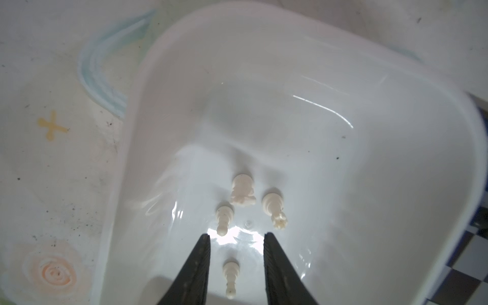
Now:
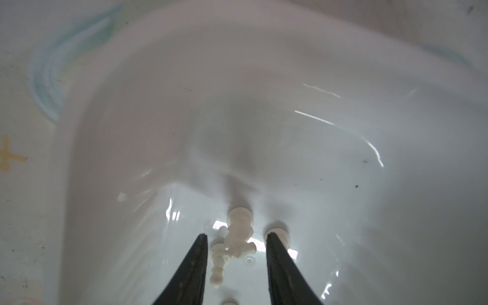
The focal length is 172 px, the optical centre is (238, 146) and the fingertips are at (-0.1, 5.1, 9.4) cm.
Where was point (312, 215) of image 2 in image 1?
[301, 182]
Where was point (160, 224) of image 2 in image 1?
[175, 185]
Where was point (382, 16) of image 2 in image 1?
[353, 22]
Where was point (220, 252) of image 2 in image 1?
[225, 211]
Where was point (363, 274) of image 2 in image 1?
[342, 230]
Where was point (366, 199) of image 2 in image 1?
[345, 169]
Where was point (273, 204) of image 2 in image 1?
[269, 172]
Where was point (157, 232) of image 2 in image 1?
[173, 193]
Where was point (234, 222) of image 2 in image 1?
[237, 186]
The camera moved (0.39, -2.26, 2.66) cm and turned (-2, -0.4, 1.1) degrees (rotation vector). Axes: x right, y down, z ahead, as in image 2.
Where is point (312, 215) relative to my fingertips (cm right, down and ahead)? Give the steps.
Match in image 1: (301, 182)
Lens distortion: small
With the camera's turn undone = (301, 182) rotated by (2, 0.4, -1.1) degrees = (303, 175)
Disparity in y = 175 - 215 = -40 px
Pixels from centre = 175 - 146 = 29 px
Depth = (focal length · move down - pixels from centre · move ahead) / disparity = (172 · (-2.26) - 29 · 2.66) / (-40) = (-388.72 - 77.14) / (-40) = -465.86 / (-40) = 11.6 cm
Right of the camera ≈ 5.1 cm
Down from the camera ≈ 4.4 cm
From the fingertips = (right, down, depth) - fingertips = (5.1, 4.4, 11.6) - (-0.1, 5.1, 9.4) = (5.2, -0.7, 2.2) cm
Would the fingertips close on that exact spot? no
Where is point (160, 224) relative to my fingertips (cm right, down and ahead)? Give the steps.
Match in image 1: (175, 185)
Lens distortion: small
With the camera's turn undone = (175, 185) rotated by (2, 0.4, -1.1) degrees = (178, 180)
Disparity in y = 180 - 224 = -44 px
Pixels from centre = 180 - 146 = 34 px
Depth = (focal length · move down - pixels from centre · move ahead) / disparity = (172 · (-2.26) - 34 · 2.66) / (-44) = (-388.72 - 90.44) / (-44) = -479.16 / (-44) = 10.9 cm
Right of the camera ≈ -4.9 cm
Down from the camera ≈ 4.6 cm
From the fingertips = (right, down, depth) - fingertips = (-4.9, 4.6, 10.9) - (-0.1, 5.1, 9.4) = (-4.8, -0.5, 1.5) cm
Would the fingertips close on that exact spot? no
